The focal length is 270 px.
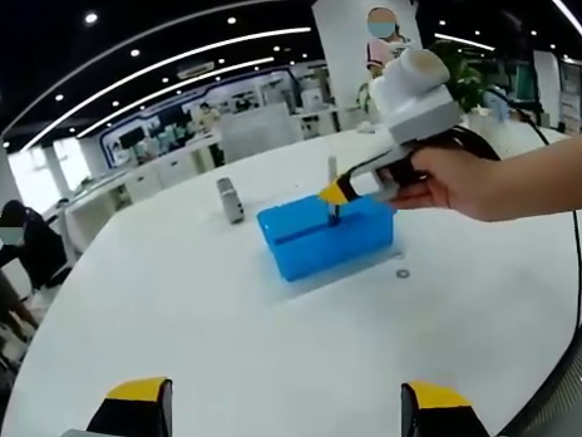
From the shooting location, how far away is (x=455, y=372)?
0.161m

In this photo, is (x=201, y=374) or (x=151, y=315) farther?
(x=151, y=315)

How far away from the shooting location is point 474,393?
13.7cm

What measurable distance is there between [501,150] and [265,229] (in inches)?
26.28

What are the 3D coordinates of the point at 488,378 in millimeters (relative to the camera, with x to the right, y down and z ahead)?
(165, 124, 142)

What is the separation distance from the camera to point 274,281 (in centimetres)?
33.2

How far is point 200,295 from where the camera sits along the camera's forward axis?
341 millimetres

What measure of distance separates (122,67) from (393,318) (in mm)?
4787

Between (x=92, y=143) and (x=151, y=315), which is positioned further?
(x=92, y=143)

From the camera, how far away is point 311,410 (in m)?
0.169

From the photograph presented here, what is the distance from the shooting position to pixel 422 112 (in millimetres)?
181

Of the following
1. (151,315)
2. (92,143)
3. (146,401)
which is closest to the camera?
(146,401)

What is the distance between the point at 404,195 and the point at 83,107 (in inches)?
228.44

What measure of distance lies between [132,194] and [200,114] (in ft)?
9.852

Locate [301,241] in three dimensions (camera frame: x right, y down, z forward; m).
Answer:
(0.012, 0.027, 0.303)

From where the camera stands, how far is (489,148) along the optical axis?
19.0 centimetres

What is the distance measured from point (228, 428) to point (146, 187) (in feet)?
8.830

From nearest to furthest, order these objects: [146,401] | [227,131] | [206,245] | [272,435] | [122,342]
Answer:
[146,401] < [272,435] < [122,342] < [206,245] < [227,131]

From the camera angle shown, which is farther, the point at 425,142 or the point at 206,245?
the point at 206,245

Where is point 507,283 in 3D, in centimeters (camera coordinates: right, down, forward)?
(24.8, 6.3, 22.2)

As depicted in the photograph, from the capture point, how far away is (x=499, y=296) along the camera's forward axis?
210 millimetres

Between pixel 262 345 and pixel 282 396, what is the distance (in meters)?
0.063

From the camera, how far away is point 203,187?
87.2 centimetres
